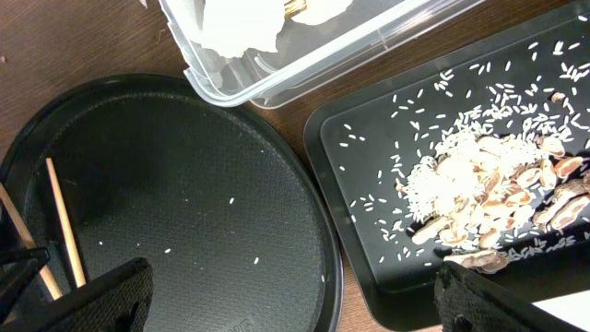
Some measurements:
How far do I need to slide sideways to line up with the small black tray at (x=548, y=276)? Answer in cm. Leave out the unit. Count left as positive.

-19.9

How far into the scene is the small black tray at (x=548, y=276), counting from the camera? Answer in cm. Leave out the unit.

23.1

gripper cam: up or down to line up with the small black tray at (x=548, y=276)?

down

